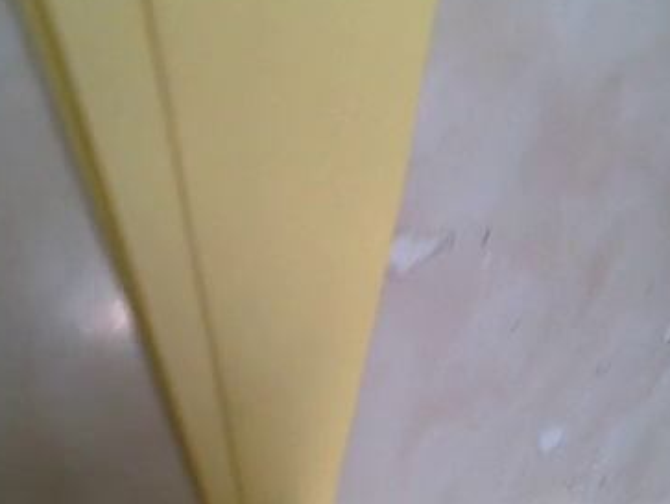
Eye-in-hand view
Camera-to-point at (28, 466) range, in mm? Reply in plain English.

Its depth is about 64 mm.

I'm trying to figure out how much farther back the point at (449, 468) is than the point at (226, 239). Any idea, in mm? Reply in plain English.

36 mm.

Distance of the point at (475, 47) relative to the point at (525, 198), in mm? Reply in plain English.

Roughly 24 mm.

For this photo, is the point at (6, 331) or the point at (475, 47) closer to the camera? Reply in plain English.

I'd say the point at (6, 331).

